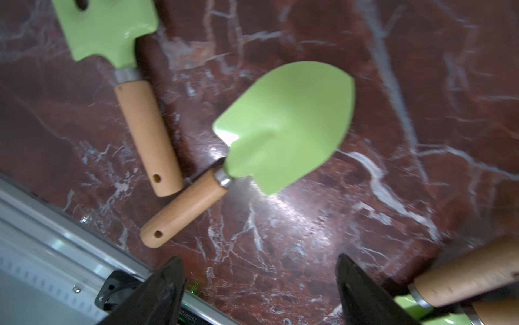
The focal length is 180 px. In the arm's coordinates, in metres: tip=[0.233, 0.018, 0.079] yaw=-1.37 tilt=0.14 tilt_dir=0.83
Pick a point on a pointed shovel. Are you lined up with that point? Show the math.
Pointed shovel: pixel (283, 126)
Spot straight below the gripper: (265, 197)
Offset right in the picture: about 0.013 m
Offset up in the picture: about 0.055 m
Picture right, in the arm's axes = (cos(yaw), sin(yaw)) = (cos(-1.37), sin(-1.37)) = (0.199, -0.980)
Picture up, in the arm's axes = (-sin(yaw), cos(yaw)) = (0.980, 0.199)
Move = offset right * picture right + offset up * picture up = 0.013 * (0.199, -0.980) + 0.055 * (0.980, 0.199) = (0.056, -0.002) m
Target = tip + move = (0.233, 0.018) + (0.056, -0.002) = (0.289, 0.016) m
Length of the move = sqrt(0.056^2 + (-0.002)^2) = 0.056 m
Lined up (within 0.02 m)? 0.056 >= 0.02, so no
